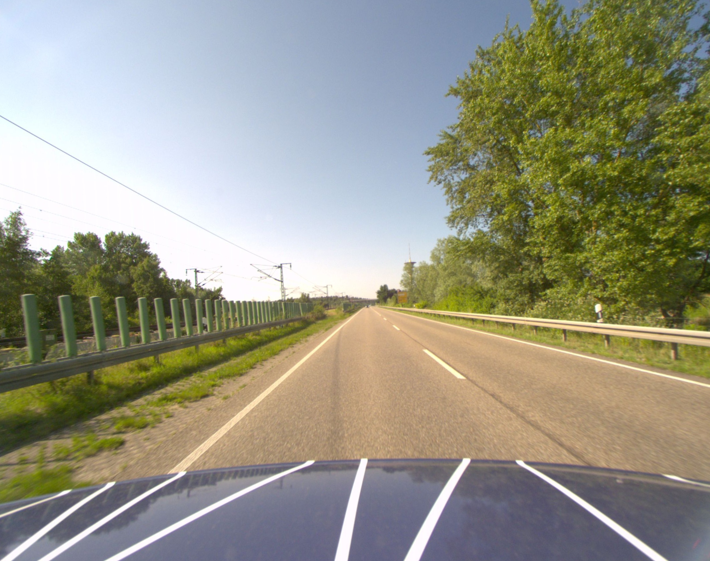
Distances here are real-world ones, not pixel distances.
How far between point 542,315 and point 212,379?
15081mm

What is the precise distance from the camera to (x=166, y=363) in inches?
358

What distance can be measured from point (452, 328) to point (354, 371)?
1264 cm

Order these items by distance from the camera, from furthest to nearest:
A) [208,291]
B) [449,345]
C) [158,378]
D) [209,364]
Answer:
[208,291], [449,345], [209,364], [158,378]

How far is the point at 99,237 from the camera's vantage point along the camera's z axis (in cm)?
7429

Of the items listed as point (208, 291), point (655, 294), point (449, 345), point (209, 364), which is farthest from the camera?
point (208, 291)

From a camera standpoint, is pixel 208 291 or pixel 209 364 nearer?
pixel 209 364

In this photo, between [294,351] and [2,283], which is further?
[2,283]

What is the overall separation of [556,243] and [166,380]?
999 inches

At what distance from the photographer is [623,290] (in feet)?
47.5

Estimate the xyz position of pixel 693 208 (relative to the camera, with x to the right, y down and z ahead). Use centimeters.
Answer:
(1354, -285, 1195)

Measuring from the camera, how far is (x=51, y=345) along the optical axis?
38.8 ft

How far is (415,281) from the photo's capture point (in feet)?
239

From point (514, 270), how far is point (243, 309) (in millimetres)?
20360

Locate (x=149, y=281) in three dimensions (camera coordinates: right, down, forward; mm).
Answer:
(-46967, 556, 71330)

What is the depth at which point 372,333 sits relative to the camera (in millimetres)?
17007

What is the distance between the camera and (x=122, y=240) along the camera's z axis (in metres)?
75.9

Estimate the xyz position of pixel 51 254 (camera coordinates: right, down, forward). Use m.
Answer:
(-38.60, -3.18, 40.48)

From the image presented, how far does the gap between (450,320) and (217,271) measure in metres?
34.5

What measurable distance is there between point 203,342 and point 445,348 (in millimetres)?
8421

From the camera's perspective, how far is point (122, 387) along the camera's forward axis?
677cm

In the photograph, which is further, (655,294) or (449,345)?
(655,294)

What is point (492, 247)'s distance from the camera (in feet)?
77.8
